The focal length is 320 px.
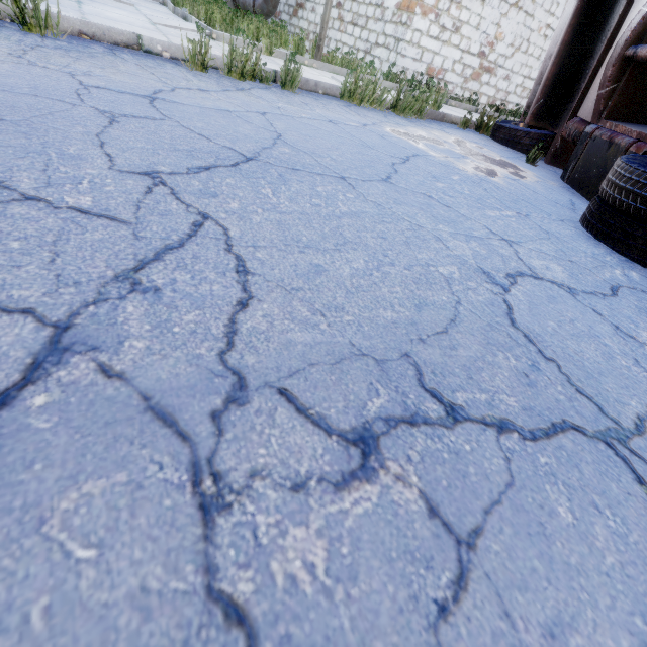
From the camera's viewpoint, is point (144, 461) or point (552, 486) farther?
point (552, 486)

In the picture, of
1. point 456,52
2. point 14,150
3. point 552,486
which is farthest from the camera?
point 456,52

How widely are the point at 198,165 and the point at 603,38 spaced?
6244 mm

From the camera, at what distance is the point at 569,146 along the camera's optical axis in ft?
17.2

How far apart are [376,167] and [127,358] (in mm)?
2404

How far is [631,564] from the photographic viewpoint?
726mm

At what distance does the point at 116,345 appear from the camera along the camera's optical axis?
0.79 m

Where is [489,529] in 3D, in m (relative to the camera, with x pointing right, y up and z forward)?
(0.36, -0.45, 0.70)

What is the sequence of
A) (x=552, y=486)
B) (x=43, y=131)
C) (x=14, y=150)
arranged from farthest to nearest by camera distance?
(x=43, y=131)
(x=14, y=150)
(x=552, y=486)

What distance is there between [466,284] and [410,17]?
9.69 meters

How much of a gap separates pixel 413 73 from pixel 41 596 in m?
11.3

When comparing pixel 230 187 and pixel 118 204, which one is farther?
pixel 230 187

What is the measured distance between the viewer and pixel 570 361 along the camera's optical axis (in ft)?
4.14

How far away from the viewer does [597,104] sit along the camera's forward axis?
13.4ft

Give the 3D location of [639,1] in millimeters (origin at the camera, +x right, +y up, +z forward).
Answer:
(3853, 3927, 3945)

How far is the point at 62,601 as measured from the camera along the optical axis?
466mm

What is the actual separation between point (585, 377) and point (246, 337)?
4.09 ft

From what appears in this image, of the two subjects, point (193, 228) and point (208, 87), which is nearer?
point (193, 228)

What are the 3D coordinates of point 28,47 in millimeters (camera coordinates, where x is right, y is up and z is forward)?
(-2279, 2138, 2502)

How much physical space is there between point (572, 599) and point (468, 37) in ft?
39.6

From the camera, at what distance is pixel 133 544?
0.53 metres

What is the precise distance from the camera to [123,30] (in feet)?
11.0

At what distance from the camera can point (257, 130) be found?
2449mm
